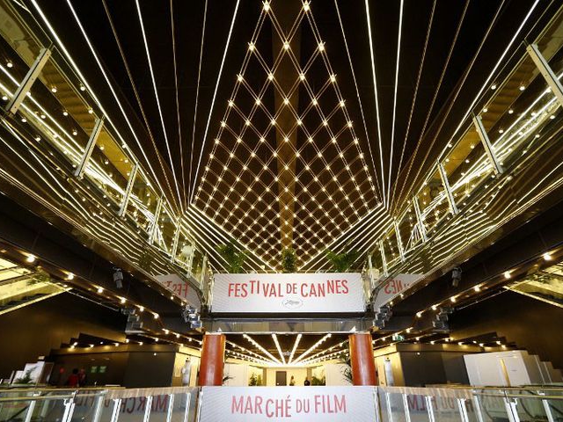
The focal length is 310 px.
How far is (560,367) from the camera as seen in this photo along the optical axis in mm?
7950

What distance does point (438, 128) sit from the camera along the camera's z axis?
8.64 meters

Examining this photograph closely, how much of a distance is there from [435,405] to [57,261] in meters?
7.04

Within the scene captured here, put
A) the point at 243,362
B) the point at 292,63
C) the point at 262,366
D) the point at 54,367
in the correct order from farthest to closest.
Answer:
the point at 262,366 > the point at 243,362 > the point at 54,367 > the point at 292,63

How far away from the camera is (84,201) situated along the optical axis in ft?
15.3

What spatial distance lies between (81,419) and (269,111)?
8.35 metres

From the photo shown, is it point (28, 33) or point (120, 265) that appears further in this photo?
point (120, 265)

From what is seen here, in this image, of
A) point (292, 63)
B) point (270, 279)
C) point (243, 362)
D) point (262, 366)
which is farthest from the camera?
point (262, 366)

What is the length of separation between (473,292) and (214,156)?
8.78 meters

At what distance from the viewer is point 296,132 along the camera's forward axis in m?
10.5

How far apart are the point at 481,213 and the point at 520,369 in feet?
35.6

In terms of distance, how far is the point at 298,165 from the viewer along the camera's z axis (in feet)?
40.2

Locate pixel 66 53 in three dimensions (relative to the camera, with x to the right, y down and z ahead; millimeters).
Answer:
(-4128, -3028, 5979)

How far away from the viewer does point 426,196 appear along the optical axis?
25.4ft

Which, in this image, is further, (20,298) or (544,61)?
(20,298)

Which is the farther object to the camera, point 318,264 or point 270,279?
point 318,264

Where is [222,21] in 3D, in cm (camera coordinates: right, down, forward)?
(-127, -405, 671)

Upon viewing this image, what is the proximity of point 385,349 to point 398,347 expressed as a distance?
1.83 meters

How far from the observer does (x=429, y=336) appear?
45.6 feet

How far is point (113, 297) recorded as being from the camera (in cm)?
734

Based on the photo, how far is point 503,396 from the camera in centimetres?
462

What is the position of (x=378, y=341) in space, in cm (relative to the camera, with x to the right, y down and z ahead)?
(497, 670, 1617)

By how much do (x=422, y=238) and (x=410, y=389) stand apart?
10.6 ft
